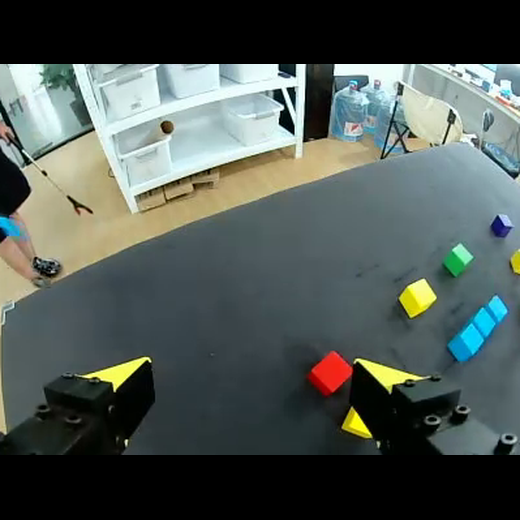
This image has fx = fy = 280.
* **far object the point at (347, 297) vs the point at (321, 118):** the point at (321, 118)
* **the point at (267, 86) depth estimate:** 51 inches
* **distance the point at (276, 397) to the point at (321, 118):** 78 inches
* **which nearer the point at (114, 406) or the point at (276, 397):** the point at (114, 406)
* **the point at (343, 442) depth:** 8 inches
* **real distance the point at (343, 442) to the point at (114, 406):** 9 inches
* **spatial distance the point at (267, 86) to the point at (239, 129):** 13 inches
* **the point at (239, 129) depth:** 60 inches
